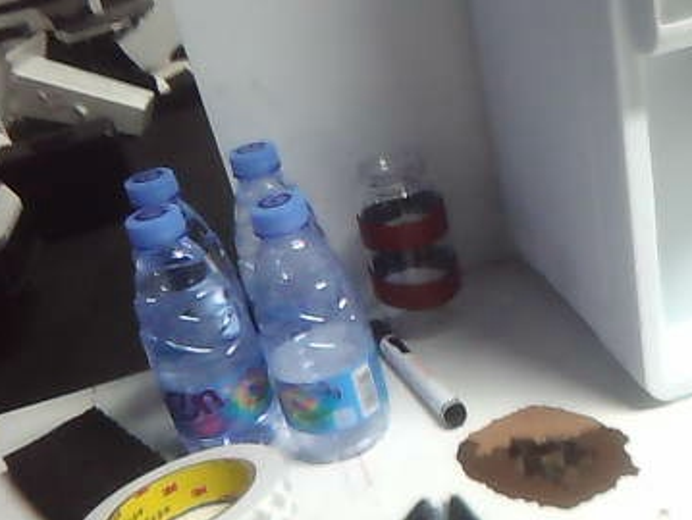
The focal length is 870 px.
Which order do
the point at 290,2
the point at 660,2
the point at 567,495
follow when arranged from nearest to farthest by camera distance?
the point at 660,2 < the point at 567,495 < the point at 290,2

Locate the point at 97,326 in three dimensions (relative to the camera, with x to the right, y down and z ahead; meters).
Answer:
(-0.720, 0.197, 2.644)

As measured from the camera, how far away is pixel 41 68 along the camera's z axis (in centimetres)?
491.4

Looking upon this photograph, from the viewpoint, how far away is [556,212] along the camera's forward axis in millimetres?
568

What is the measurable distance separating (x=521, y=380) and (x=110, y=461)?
26.8 cm

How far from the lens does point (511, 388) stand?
54.9cm

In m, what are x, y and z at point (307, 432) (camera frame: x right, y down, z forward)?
(-0.023, 0.103, 0.522)

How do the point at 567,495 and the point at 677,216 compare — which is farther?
the point at 677,216

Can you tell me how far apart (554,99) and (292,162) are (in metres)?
0.228

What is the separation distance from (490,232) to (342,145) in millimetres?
143

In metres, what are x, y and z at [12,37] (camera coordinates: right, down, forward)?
(-1.337, -0.895, 3.782)

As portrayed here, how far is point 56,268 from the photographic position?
309.9 cm

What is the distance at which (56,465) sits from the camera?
585 mm

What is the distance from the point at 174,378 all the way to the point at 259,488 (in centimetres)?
10.2

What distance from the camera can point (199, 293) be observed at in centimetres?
51.8

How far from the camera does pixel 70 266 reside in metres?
3.090

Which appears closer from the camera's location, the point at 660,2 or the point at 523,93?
the point at 660,2

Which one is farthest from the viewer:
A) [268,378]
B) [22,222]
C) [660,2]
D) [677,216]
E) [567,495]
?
[22,222]

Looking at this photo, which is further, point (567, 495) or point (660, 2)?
point (567, 495)

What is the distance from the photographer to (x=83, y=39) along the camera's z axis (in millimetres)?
5003

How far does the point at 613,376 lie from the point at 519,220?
0.177 m

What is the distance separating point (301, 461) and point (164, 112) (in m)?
4.275

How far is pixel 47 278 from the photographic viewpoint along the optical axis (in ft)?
9.995
